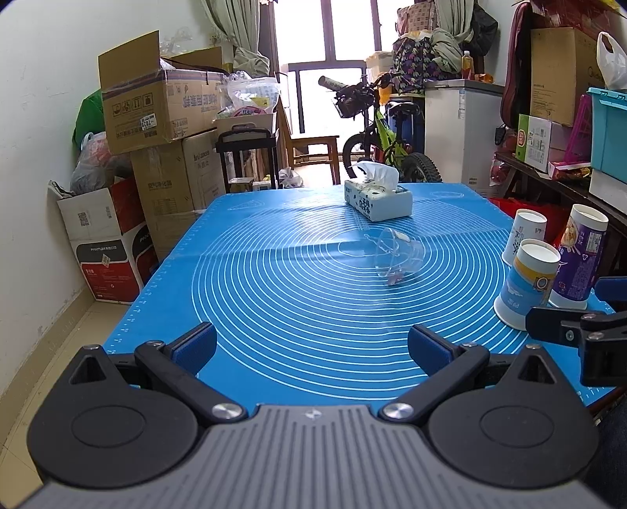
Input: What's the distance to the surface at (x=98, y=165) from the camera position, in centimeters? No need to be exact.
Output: approx. 86 centimeters
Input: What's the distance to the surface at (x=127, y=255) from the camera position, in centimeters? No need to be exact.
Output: approx. 95 centimeters
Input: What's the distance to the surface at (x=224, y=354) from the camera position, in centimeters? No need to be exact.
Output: approx. 28 centimeters
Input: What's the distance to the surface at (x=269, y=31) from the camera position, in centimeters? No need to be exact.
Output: approx. 184 centimeters
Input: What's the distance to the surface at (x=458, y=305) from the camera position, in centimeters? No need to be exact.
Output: approx. 31 centimeters
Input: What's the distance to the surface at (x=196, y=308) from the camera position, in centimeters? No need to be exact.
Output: approx. 34 centimeters
